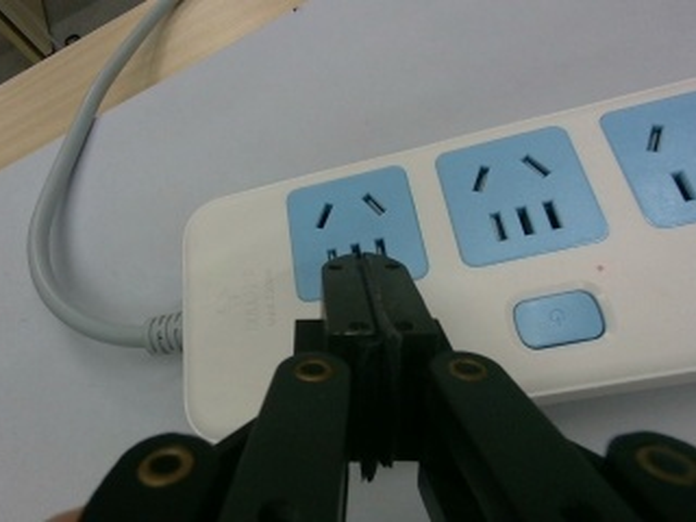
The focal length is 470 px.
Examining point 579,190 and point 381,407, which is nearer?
point 381,407

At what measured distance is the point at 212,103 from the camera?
197mm

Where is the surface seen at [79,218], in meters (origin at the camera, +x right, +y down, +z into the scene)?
(-0.110, -0.017, 0.187)

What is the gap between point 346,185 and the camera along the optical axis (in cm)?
13.1

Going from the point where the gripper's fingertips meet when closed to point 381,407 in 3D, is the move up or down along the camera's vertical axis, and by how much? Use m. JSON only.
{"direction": "down", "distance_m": 0.017}

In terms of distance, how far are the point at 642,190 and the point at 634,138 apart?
1.5cm

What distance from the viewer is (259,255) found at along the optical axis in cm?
12.9

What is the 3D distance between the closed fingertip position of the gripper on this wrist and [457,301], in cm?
2.3

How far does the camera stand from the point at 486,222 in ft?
0.391

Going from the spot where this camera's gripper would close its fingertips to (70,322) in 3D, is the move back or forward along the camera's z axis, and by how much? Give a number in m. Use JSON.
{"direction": "forward", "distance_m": 0.034}

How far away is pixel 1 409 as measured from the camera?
15.9cm

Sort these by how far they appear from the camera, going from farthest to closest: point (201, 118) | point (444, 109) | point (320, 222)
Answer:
point (201, 118), point (444, 109), point (320, 222)

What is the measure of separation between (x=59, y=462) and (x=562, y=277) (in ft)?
0.525

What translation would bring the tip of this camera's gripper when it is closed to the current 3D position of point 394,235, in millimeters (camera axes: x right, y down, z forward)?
(9, -14, 9)

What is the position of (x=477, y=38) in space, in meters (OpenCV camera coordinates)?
(0.049, -0.085, 0.182)

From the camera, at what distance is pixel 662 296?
0.105m

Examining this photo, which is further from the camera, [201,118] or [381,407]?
[201,118]

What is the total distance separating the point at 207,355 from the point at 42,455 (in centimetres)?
8.1

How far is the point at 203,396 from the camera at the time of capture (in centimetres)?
11.7

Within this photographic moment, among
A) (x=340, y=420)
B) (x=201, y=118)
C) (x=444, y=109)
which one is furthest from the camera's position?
(x=201, y=118)

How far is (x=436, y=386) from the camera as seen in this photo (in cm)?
7.0

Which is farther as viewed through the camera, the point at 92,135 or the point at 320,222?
the point at 92,135

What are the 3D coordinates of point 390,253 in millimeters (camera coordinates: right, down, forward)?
(11, -2, 121)

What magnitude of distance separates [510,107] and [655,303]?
89 millimetres

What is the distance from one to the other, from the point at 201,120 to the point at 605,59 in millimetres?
153

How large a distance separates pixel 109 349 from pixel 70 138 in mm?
100

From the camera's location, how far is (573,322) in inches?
4.20
